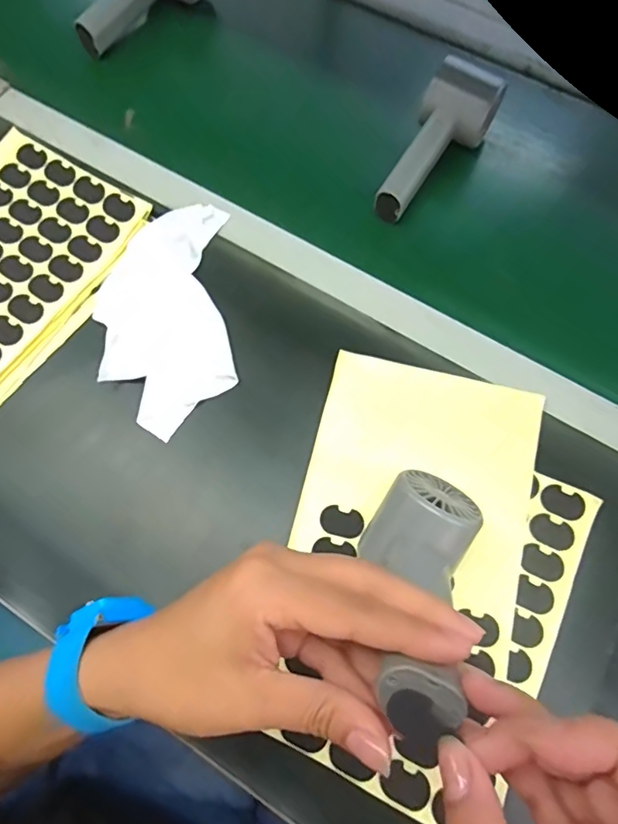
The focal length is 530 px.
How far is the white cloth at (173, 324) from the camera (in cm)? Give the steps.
Endpoints: (154, 219), (167, 441)
Physical span ≈ 16.8 cm
Apparent span = √((167 - 154)² + (441 - 219)²) = 222 px
Distance from the camera = focal length × physical span / apparent span = 530 × 16.8 / 222 = 40.1 cm
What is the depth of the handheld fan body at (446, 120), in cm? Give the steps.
Endpoints: (470, 62), (392, 223)
Physical span ≈ 14.9 cm
Apparent span = √((470 - 392)² + (223 - 62)²) = 179 px
Distance from the camera = focal length × physical span / apparent span = 530 × 14.9 / 179 = 44.1 cm
